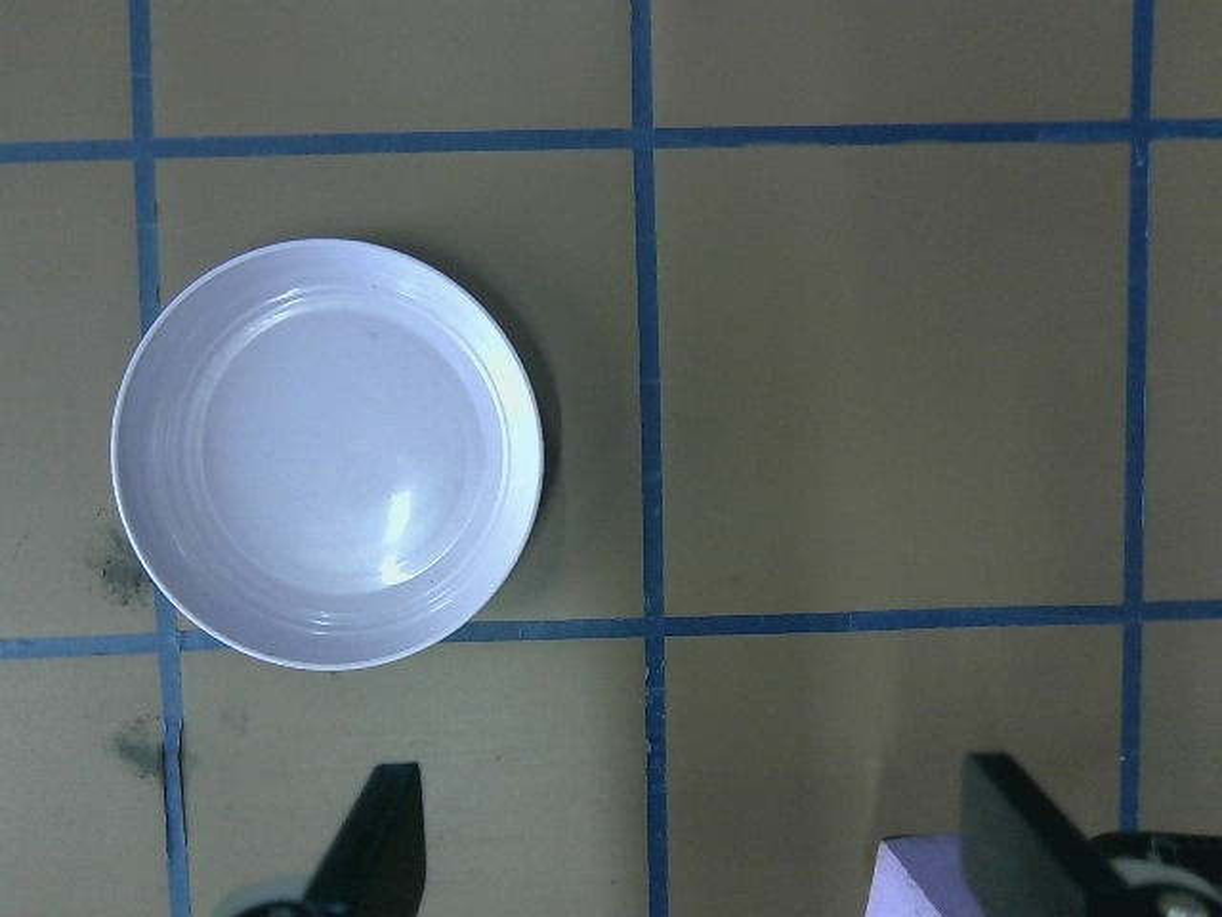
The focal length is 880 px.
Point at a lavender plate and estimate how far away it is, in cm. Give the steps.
Pixel: (327, 453)
Edges: (109, 454), (543, 454)
Span in the image = 543 − 109 = 434 px
Real span ≈ 19.9 cm
Distance from the camera = focal length × real span ÷ span in the image = 880 × 19.9 ÷ 434 = 40.4 cm
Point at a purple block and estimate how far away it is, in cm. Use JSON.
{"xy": [938, 883], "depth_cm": 40.1}
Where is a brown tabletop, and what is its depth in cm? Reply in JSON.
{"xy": [879, 383], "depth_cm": 43.5}
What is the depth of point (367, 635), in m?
0.423
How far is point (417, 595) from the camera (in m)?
0.430
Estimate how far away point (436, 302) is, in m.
0.419
